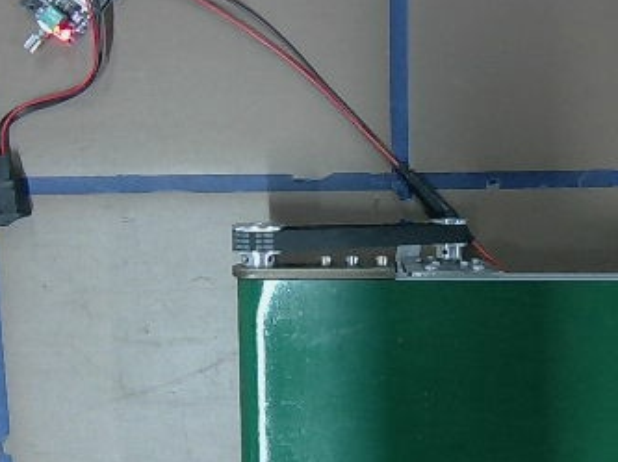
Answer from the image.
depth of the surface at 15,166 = 502 millimeters
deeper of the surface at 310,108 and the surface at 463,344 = the surface at 310,108
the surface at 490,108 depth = 488 millimeters
